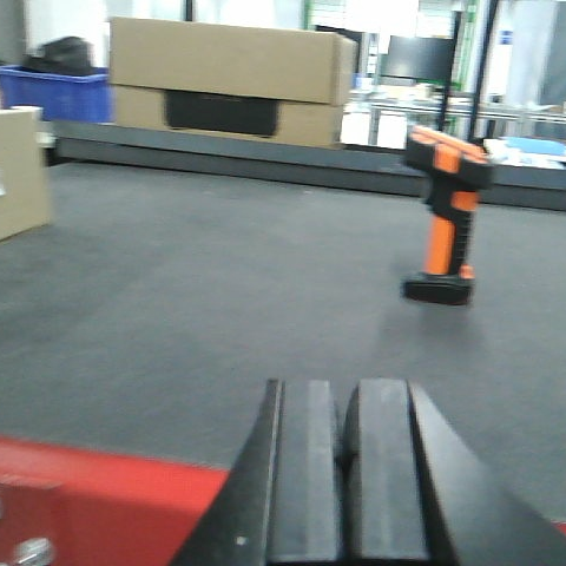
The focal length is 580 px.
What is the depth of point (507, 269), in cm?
76.2
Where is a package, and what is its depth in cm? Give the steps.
Location: (6, 176)
Edges: (8, 110), (8, 236)
Apparent span = 236 - 110 = 126 px
Real span ≈ 14.9 cm
Depth = focal length × real span / apparent span = 580 × 14.9 / 126 = 68.6 cm
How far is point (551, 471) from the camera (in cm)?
37.7
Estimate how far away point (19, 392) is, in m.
0.419
